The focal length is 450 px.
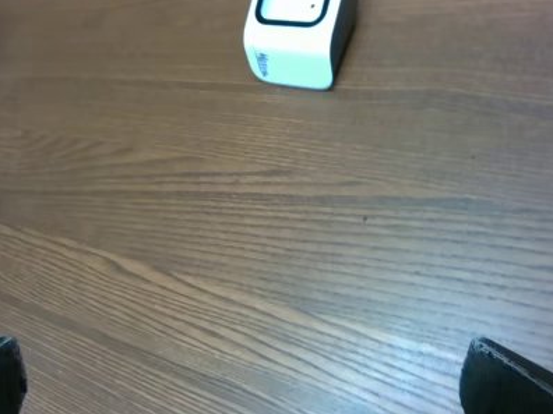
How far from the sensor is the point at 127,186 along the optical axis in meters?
0.476

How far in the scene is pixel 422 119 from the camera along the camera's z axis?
0.411 metres

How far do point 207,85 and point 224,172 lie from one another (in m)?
0.118

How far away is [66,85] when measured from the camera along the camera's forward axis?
0.575 m

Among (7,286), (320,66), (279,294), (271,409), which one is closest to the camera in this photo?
(271,409)

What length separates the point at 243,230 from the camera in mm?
416

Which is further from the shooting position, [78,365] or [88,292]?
[88,292]

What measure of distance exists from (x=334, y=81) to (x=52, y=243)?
13.49 inches

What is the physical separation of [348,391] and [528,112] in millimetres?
268

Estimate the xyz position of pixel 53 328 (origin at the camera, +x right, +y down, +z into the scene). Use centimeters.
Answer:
(-21.9, 11.9, 43.0)

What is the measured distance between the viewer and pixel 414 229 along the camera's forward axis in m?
0.373

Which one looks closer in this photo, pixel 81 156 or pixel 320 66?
pixel 320 66

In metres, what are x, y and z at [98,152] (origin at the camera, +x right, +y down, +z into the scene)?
(-0.206, -0.063, 0.508)

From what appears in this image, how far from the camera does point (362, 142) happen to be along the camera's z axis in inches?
16.45

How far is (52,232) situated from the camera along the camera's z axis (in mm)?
480

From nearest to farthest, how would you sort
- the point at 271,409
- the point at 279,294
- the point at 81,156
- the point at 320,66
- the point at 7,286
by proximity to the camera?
the point at 271,409 < the point at 279,294 < the point at 320,66 < the point at 7,286 < the point at 81,156

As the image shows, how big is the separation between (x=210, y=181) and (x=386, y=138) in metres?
0.171

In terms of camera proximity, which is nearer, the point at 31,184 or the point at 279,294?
the point at 279,294

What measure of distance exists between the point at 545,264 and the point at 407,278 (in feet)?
0.310

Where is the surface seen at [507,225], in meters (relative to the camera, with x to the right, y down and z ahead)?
(0.173, 0.013, 0.355)

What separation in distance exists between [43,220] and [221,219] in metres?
0.218

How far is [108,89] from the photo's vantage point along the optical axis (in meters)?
0.547

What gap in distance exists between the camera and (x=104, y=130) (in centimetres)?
52.1
